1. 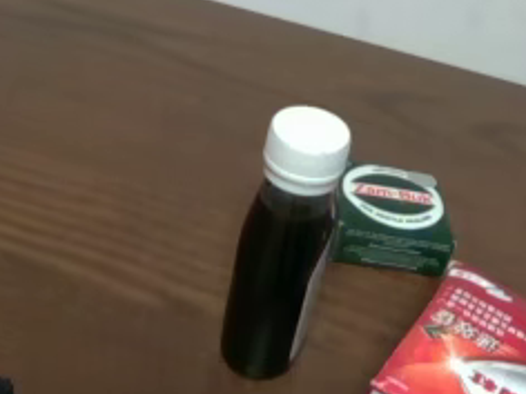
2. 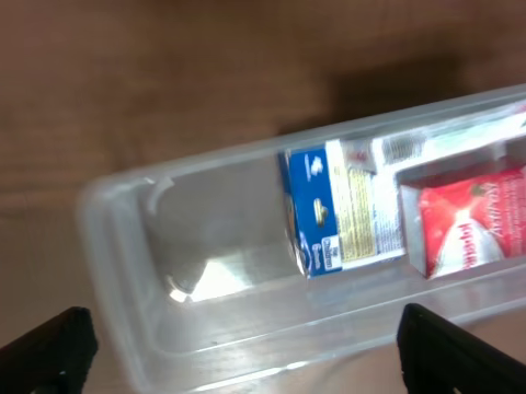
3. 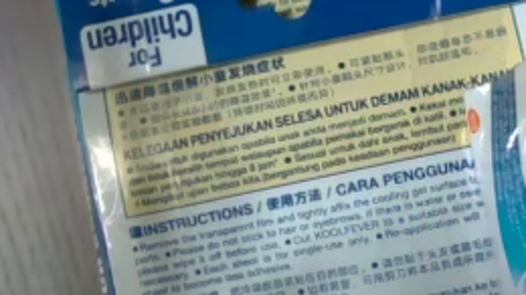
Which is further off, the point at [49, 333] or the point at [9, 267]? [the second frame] point at [9, 267]
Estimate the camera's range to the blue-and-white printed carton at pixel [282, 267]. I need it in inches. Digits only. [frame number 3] 5.3
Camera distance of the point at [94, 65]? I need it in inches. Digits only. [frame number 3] 5.6
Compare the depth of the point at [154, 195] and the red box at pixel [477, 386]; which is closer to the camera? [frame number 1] red box at pixel [477, 386]
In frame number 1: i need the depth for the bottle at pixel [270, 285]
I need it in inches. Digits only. 10.9
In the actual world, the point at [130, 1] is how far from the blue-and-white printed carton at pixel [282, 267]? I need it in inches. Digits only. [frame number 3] 2.5
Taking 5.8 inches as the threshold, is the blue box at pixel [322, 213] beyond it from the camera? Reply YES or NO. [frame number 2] YES
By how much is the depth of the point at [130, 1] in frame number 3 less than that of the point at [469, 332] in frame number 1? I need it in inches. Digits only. 6.0
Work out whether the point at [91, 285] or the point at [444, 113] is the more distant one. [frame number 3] point at [91, 285]
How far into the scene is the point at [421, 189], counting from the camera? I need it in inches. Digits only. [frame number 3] 5.1
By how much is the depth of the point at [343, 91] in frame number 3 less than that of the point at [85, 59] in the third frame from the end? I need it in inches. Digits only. 14.8
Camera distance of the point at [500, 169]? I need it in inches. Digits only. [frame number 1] 18.8
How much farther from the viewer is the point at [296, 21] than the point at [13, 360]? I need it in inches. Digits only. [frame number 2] 8.3
